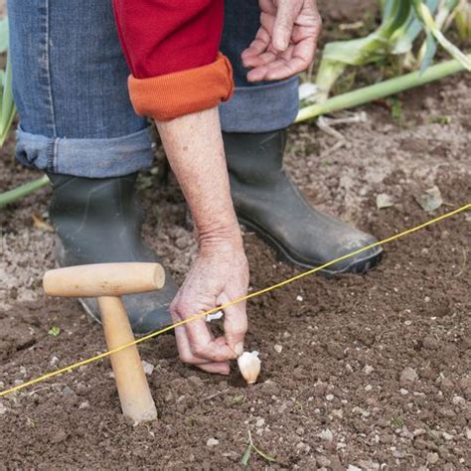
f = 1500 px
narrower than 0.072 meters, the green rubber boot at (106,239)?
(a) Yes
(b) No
(b) No
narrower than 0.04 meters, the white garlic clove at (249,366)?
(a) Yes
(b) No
(a) Yes
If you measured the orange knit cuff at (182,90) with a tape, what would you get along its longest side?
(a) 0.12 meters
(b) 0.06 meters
(a) 0.12 meters
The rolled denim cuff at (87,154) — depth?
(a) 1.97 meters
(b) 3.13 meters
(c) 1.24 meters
(a) 1.97 meters
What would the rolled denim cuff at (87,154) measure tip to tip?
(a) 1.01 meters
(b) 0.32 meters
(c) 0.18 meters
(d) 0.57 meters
(c) 0.18 meters
